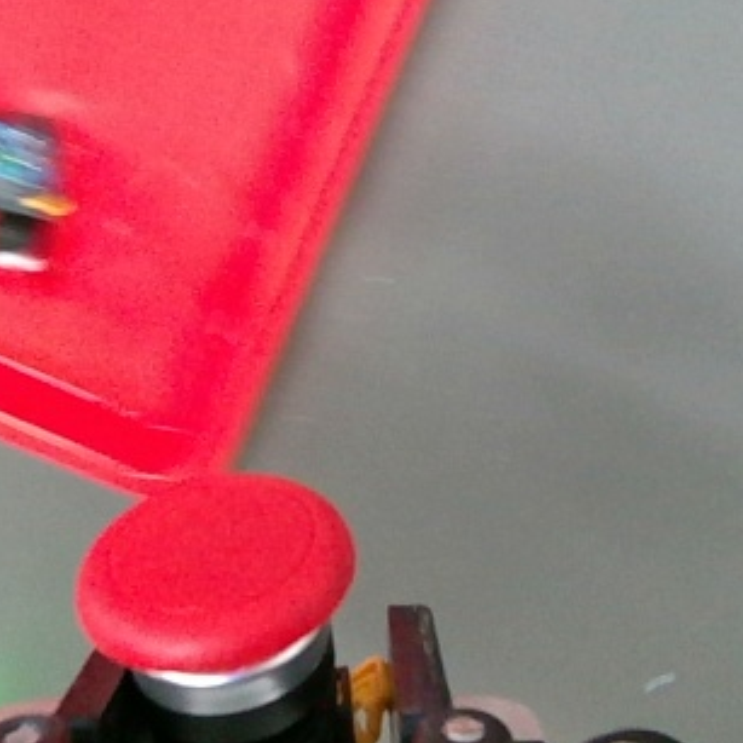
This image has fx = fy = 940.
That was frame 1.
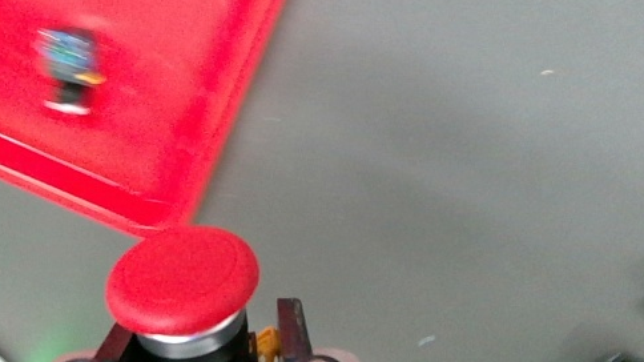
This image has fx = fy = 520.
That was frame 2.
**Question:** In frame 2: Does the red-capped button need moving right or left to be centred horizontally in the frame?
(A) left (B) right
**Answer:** B

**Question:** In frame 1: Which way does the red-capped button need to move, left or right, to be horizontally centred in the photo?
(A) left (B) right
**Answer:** B

